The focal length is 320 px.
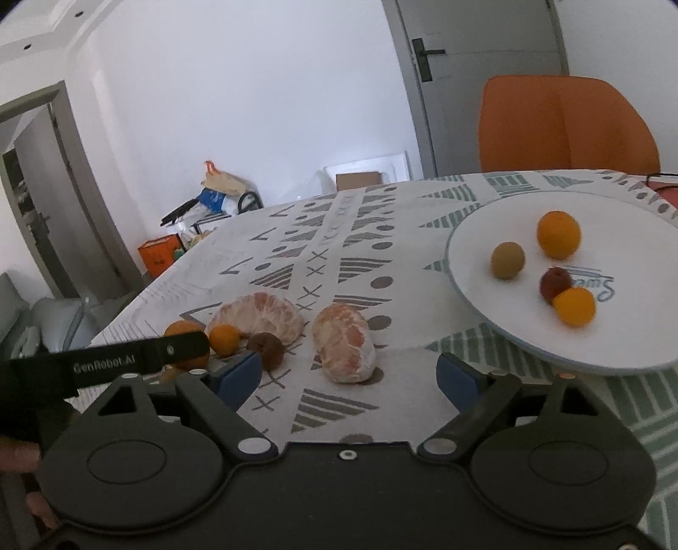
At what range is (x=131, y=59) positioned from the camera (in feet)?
4.74

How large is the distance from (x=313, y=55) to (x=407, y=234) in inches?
61.37

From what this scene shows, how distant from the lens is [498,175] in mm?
401

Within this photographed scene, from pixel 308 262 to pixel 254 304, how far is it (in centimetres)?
7.7

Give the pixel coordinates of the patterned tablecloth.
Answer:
[382,237]

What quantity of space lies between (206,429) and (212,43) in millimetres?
2098

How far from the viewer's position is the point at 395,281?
0.25 meters

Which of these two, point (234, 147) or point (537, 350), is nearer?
point (537, 350)

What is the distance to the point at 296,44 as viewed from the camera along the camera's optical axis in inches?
52.02

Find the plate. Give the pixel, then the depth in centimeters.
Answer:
(475,237), 22.2 centimeters

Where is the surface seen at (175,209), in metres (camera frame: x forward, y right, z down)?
(1.910, -1.192, -0.486)

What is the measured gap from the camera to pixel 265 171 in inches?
70.88

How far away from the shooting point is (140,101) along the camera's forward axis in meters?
1.64

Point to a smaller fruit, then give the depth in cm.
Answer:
(507, 260), 20.2 cm

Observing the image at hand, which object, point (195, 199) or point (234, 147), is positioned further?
point (195, 199)

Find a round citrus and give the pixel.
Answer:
(558, 234)

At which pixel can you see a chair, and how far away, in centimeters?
[564,123], 53.7 centimeters

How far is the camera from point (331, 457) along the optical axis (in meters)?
0.05

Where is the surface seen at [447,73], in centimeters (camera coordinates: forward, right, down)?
(125.6, 48.4, -101.2)

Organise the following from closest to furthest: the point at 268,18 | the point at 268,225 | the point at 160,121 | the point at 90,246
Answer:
the point at 268,225 < the point at 268,18 < the point at 160,121 < the point at 90,246

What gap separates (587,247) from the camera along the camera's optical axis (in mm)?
205

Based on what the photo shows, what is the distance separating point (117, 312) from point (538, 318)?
111.91 inches
